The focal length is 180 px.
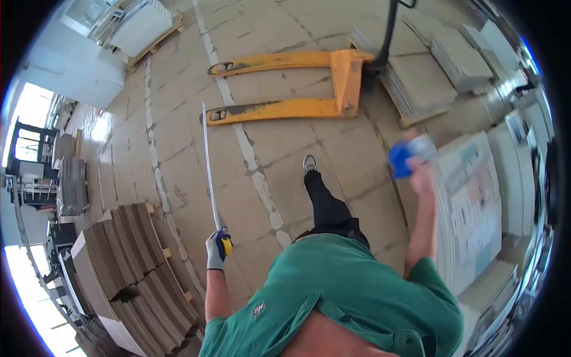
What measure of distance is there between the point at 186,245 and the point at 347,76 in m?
1.83

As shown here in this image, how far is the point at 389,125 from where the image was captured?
1.19 meters

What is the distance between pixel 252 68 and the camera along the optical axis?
133.7 cm

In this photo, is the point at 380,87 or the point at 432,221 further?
the point at 380,87

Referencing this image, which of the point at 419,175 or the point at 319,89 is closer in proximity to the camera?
the point at 419,175

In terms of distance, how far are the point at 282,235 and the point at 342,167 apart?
65.8cm

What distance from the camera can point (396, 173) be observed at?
15.20 inches

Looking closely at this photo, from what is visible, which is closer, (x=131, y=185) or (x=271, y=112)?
(x=271, y=112)

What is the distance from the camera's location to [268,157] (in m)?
1.35

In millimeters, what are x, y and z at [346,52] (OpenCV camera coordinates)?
(426, -819, 880)

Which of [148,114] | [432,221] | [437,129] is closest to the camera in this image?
[432,221]

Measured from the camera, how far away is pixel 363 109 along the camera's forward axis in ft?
4.05

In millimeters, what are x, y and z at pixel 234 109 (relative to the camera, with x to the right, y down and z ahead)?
(-346, -584, 1335)

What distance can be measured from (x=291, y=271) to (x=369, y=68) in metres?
1.27

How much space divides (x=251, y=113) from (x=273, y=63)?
51.2cm

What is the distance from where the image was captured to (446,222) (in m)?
0.75

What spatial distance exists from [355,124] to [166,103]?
1.75 m

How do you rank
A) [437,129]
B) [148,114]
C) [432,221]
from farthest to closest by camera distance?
[148,114]
[437,129]
[432,221]

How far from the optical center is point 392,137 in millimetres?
1212

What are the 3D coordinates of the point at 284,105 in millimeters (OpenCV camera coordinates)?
(42, -581, 1285)

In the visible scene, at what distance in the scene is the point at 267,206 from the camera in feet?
4.45

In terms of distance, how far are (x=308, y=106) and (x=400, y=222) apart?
1110 mm

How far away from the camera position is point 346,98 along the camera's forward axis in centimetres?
111.6
